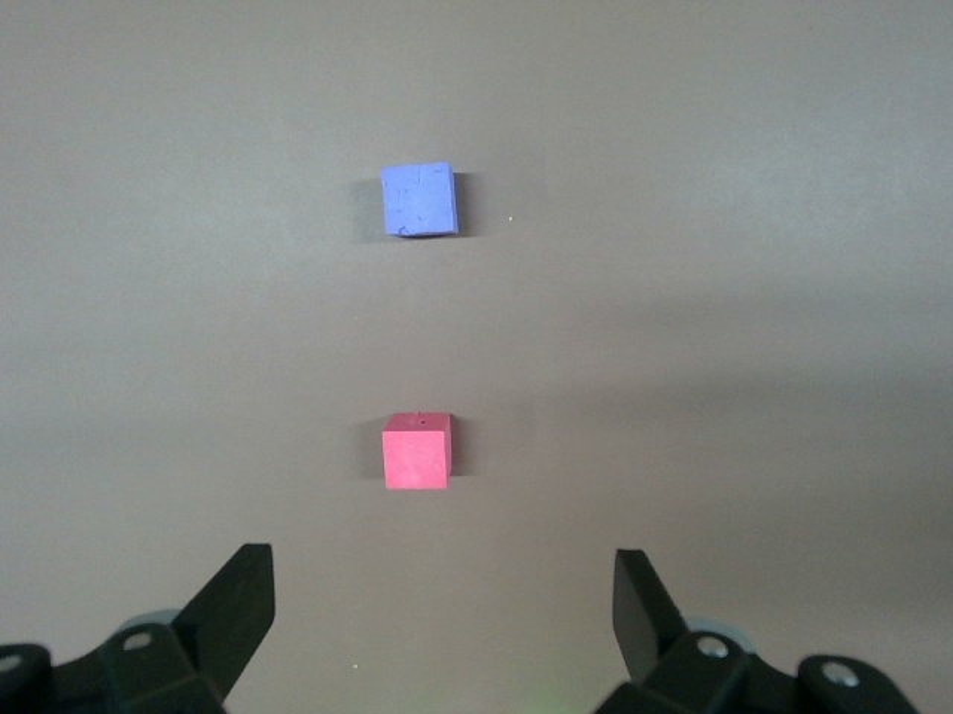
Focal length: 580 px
From the camera's view, which way should the gripper move to get away from the purple block seen at (419, 189): left or right?

Right.

In the camera view, is neither 'the gripper is left of the purple block seen at (419, 189)' nor 'the purple block seen at (419, 189) is right of the gripper' false?

No.

If you slide a card upward over the picture from the bottom, which of the small reddish cube seen at (414, 438) or the purple block seen at (419, 189) disappears later?

The purple block.

